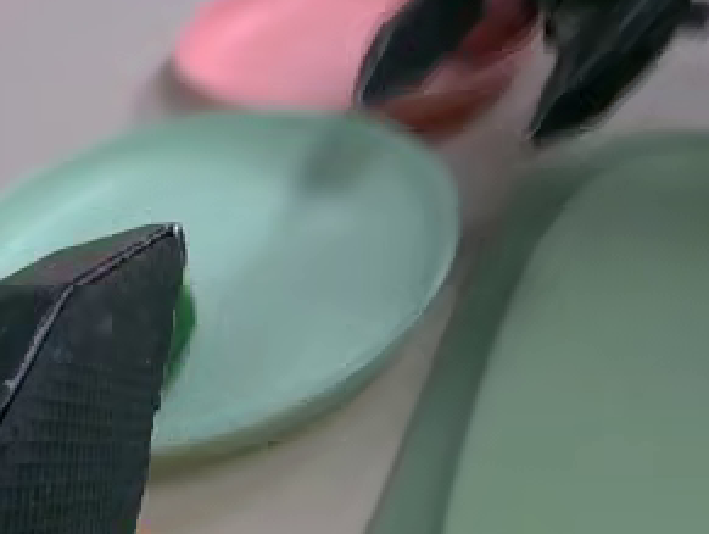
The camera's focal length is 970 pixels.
Who is nearer to the camera, pixel column 398, row 420 or pixel column 96, row 420?
(1) pixel column 398, row 420
(2) pixel column 96, row 420
(2)
Estimate depth: pixel column 554, row 315.
(1) 0.167 m
(2) 0.596 m
(3) 1.128 m
(4) 0.315 m
(4)
Please identify which of pixel column 439, row 23 and pixel column 244, row 474 is nearest the camera.
(1) pixel column 244, row 474
(2) pixel column 439, row 23
(1)
